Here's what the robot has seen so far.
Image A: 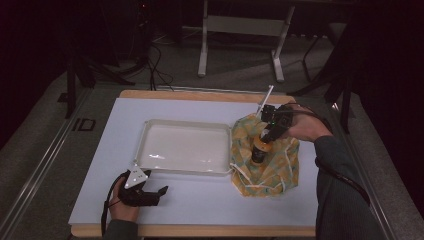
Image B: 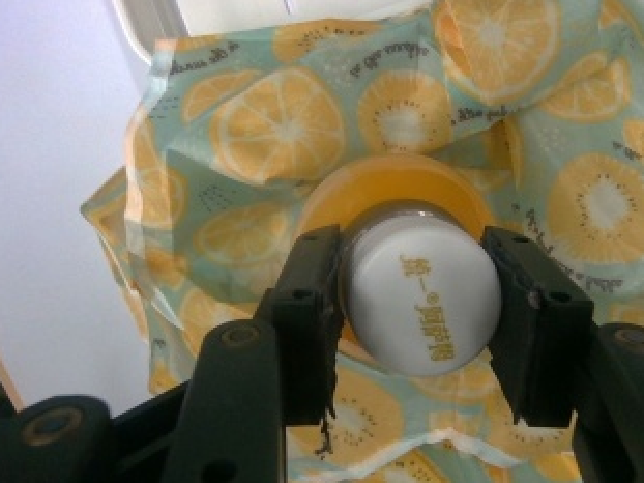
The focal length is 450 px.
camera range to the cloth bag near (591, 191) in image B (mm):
174
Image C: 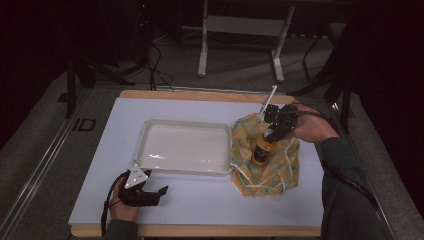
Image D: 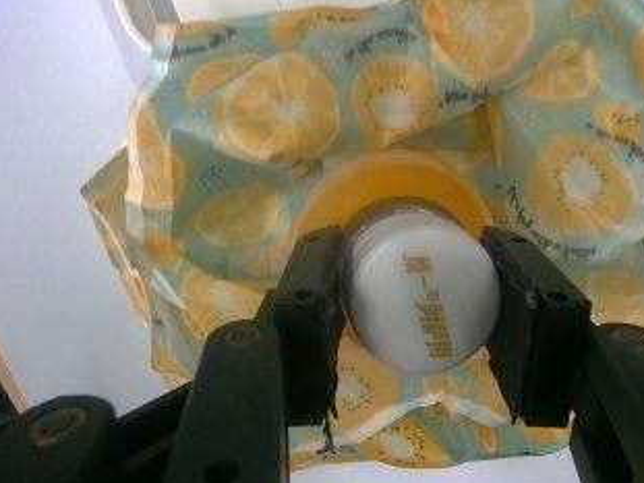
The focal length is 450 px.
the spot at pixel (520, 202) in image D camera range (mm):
204
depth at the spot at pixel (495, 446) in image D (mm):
204
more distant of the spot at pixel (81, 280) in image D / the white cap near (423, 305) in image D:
spot at pixel (81, 280) in image D
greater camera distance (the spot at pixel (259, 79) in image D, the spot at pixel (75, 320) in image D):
spot at pixel (75, 320) in image D
